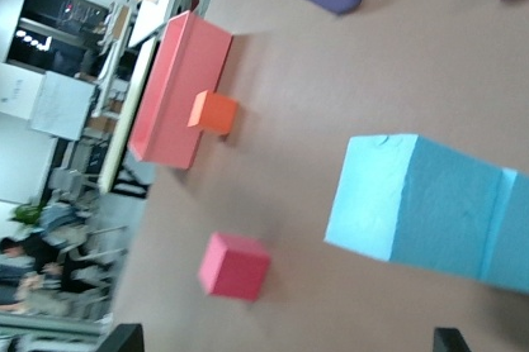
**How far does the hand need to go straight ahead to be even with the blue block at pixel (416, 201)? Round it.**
7 cm

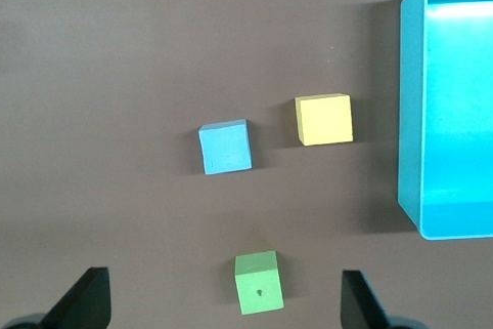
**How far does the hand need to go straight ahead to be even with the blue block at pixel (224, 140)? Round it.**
35 cm

